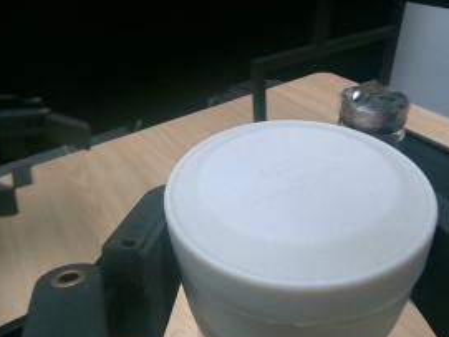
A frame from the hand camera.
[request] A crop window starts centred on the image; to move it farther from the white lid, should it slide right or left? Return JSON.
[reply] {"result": "left"}
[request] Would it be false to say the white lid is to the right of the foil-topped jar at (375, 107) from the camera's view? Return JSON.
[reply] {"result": "yes"}
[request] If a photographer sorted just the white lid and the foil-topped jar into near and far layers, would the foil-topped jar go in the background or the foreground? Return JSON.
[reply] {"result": "the background"}
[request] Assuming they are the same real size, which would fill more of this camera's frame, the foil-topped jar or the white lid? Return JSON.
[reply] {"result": "the white lid"}
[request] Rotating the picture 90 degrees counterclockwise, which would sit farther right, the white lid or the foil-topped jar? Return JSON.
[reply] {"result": "the white lid"}
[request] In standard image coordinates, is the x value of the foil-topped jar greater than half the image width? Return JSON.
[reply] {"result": "yes"}
